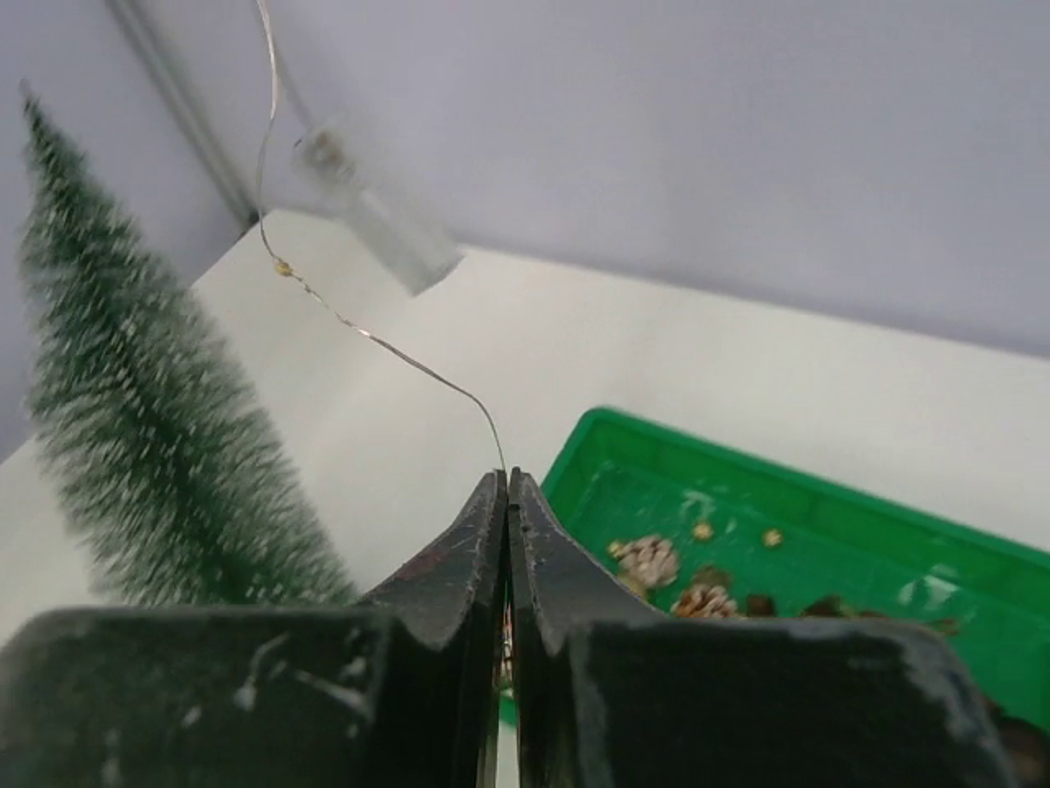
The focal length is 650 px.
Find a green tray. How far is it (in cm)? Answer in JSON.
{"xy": [629, 476], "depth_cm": 55.4}
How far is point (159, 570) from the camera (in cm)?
33.7
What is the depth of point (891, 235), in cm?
55.6
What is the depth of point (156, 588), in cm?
33.8
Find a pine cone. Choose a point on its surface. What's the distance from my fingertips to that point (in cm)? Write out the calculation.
Where the fingertips would meet: at (508, 487), depth: about 14.9 cm
Pine cone: at (647, 558), depth: about 47.3 cm
Ahead = object depth - fingertip depth = 47.3 - 14.9 = 32.4 cm
Right of the fingertips: about 9.4 cm
Down from the fingertips: about 9.7 cm
Total distance = sqrt(ahead^2 + right^2 + down^2) = sqrt(32.4^2 + 9.4^2 + 9.7^2) = 35.1 cm
